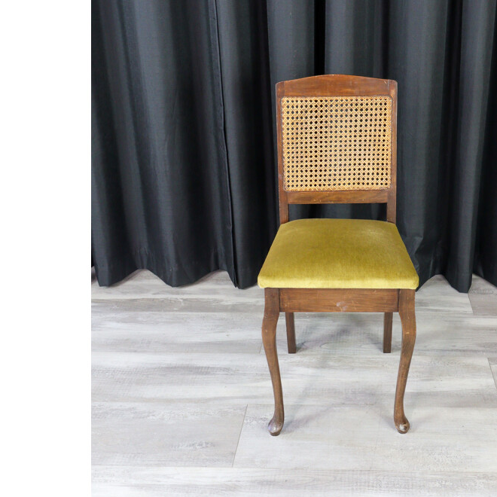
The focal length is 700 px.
How long is the olive velvet seat cushion near [338, 256], measured along its longest visible side? Reply in plain English. Around 0.37 m long.
What's the camera depth reading for the olive velvet seat cushion near [338, 256]? Reply in plain English. Around 1.82 m.
How long would a straight line from the wooden chair near [335, 247] to the olive velvet seat cushion near [338, 256] be? Reply in plain English. That's roughly 0.05 m.
